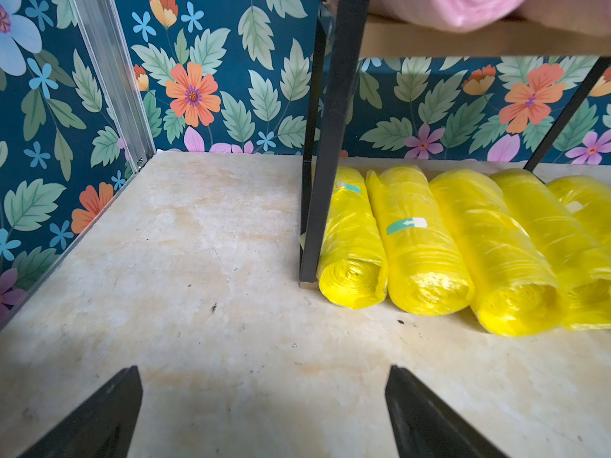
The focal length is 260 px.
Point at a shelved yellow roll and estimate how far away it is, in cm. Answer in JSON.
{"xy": [431, 286], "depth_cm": 17.8}
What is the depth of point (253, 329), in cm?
20.6
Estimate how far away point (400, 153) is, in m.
0.435
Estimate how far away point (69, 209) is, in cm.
34.8
